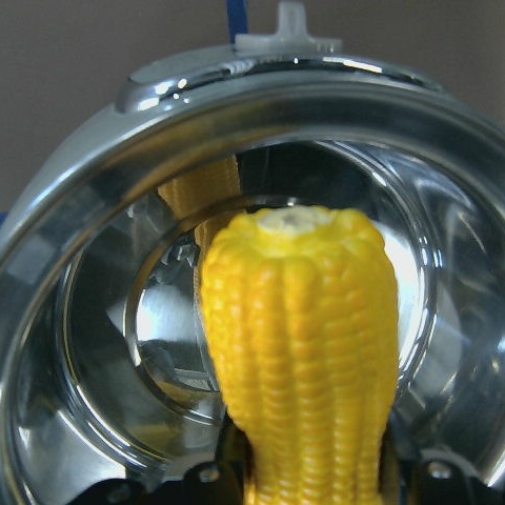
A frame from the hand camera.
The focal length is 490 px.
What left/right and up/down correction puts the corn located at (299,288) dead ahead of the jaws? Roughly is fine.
Left: 0 inches, then up: 2 inches.
